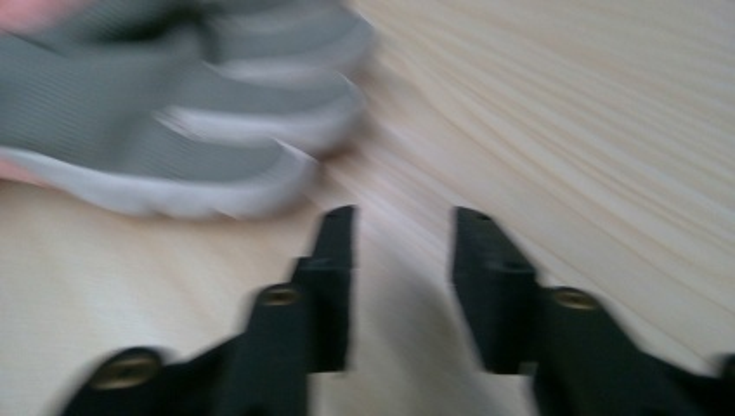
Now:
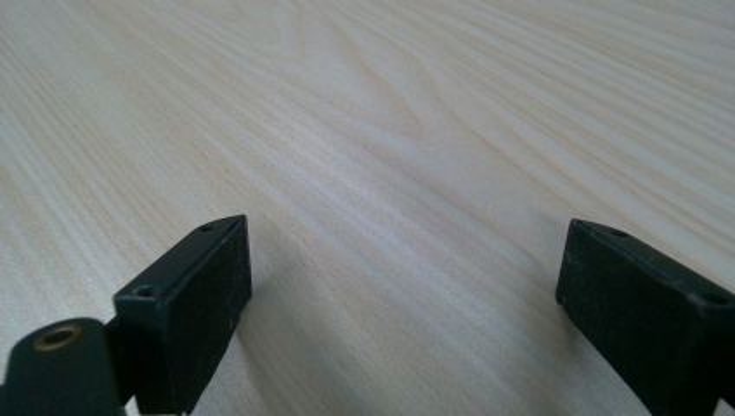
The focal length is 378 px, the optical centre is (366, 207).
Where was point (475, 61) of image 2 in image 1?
[452, 63]
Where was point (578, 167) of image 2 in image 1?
[530, 145]
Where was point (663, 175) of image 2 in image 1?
[599, 152]
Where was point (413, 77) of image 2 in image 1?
[400, 76]
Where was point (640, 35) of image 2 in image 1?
[593, 40]
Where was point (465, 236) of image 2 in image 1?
[435, 198]
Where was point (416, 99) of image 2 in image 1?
[402, 94]
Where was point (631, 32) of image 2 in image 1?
[586, 37]
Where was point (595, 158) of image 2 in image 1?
[545, 139]
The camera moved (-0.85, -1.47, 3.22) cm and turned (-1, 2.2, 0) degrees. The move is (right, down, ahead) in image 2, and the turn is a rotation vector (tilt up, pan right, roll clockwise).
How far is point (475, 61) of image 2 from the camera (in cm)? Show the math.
In image 1: (452, 63)
Lens distortion: small
Without the rotation = (452, 63) rotated by (1, -2.2, 0) degrees = (437, 57)
Parallax in x = 437 − 475 = -38 px
Pixels from centre = 437 − 366 = 71 px
Depth = (focal length × move right − pixels from centre × move ahead) ÷ parallax = (378 × (-0.85) − 71 × 3.22) ÷ (-38) = (-321.3 − 228.62) ÷ (-38) = -549.92 ÷ (-38) = 14.5 cm
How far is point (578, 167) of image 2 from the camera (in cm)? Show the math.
In image 1: (530, 145)
Lens distortion: small
Without the rotation = (530, 145) rotated by (1, -2.2, 0) degrees = (513, 139)
Parallax in x = 513 − 578 = -65 px
Pixels from centre = 513 − 366 = 147 px
Depth = (focal length × move right − pixels from centre × move ahead) ÷ parallax = (378 × (-0.85) − 147 × 3.22) ÷ (-65) = (-321.3 − 473.34) ÷ (-65) = -794.64 ÷ (-65) = 12.2 cm
